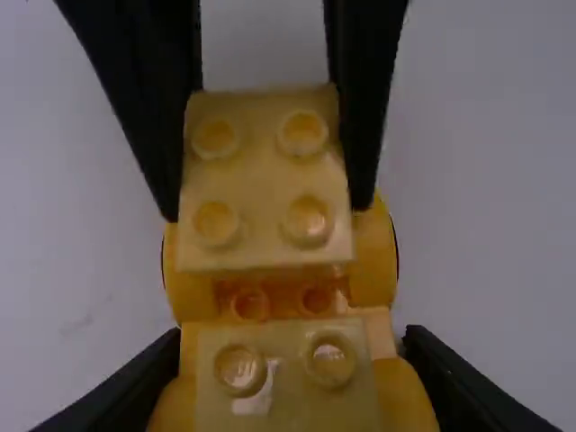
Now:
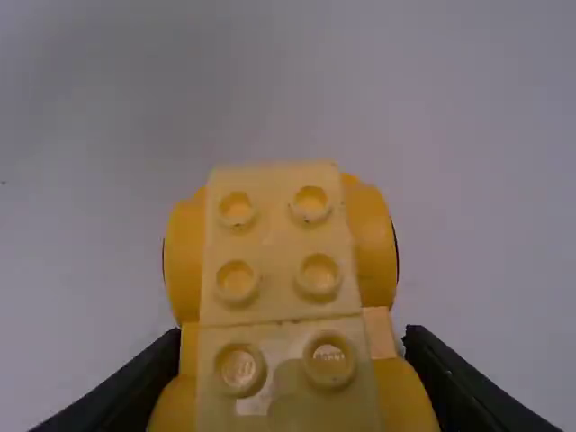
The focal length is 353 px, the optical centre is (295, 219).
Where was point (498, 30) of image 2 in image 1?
[459, 37]
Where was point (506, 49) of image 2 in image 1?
[466, 55]
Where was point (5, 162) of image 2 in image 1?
out of view
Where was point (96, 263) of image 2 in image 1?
[37, 246]
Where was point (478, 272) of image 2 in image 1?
[423, 264]
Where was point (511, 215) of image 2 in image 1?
[461, 210]
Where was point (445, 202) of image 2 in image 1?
[395, 195]
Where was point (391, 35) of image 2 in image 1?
hidden
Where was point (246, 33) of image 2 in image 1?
[213, 35]
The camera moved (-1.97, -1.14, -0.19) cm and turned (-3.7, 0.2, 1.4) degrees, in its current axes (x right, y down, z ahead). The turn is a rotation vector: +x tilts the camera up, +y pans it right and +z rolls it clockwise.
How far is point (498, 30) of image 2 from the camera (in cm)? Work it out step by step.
Match in image 1: (459, 37)
Lens distortion: small
Corrected for the turn = (459, 37) rotated by (3.7, -0.2, -1.4) degrees = (459, 3)
Shift in x = 459 − 498 = -39 px
Pixels from centre = 459 − 295 = 164 px
Depth = (focal length × move right − pixels from centre × move ahead) ÷ shift = (353 × (-1.97) − 164 × (-0.19)) ÷ (-39) = (-695.41 − (-31.16)) ÷ (-39) = -664.25 ÷ (-39) = 17.0 cm
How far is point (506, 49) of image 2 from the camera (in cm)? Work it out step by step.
Match in image 1: (466, 55)
Lens distortion: small
Corrected for the turn = (466, 55) rotated by (3.7, -0.2, -1.4) degrees = (466, 22)
Shift in x = 466 − 506 = -40 px
Pixels from centre = 466 − 295 = 171 px
Depth = (focal length × move right − pixels from centre × move ahead) ÷ shift = (353 × (-1.97) − 171 × (-0.19)) ÷ (-40) = (-695.41 − (-32.49)) ÷ (-40) = -662.92 ÷ (-40) = 16.6 cm
